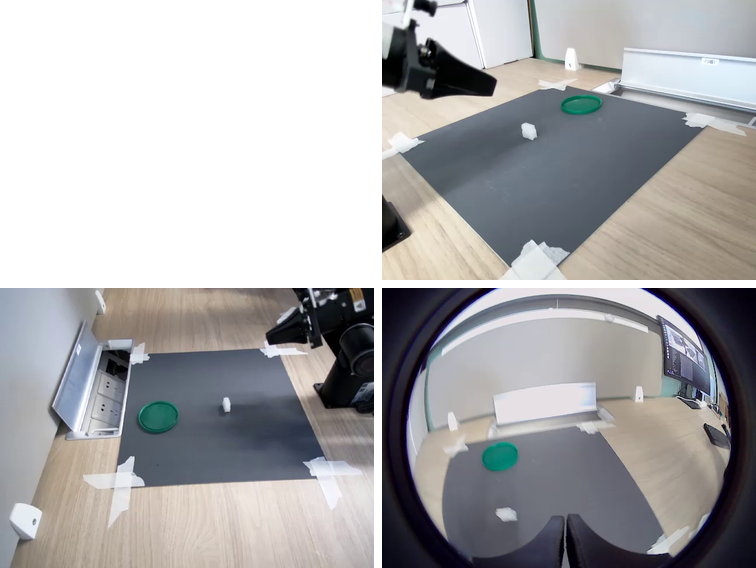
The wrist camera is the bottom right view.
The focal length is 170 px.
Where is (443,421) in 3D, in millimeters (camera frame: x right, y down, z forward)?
(-463, -39, 391)

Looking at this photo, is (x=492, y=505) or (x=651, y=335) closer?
(x=492, y=505)

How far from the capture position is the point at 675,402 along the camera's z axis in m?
0.617

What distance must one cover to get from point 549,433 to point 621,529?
27.8cm

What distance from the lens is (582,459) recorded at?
12.24 inches

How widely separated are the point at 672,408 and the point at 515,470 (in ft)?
2.010

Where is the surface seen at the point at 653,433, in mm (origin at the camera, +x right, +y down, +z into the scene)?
(217, 2, 387)

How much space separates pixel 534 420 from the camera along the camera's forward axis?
1.572ft

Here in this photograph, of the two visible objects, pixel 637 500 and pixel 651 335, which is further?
pixel 651 335

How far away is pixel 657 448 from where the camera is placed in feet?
1.092

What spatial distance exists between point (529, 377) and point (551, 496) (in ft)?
1.097

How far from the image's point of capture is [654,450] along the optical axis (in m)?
0.327

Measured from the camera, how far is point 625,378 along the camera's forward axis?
0.520 metres

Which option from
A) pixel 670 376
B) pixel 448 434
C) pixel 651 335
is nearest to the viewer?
pixel 448 434

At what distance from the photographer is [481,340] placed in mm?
314

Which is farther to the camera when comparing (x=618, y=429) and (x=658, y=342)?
(x=658, y=342)

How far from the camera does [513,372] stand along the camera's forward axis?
1.357 ft

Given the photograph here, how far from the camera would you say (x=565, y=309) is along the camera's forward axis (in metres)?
0.340

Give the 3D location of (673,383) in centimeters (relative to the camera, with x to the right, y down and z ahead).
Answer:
(53.8, -25.8, 63.5)

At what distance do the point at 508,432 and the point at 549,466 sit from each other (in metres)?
0.189

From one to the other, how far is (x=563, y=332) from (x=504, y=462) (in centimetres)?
37.7

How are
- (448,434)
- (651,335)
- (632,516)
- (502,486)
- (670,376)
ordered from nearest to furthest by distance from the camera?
(632,516) < (502,486) < (448,434) < (651,335) < (670,376)

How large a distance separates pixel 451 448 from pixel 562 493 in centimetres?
33.5
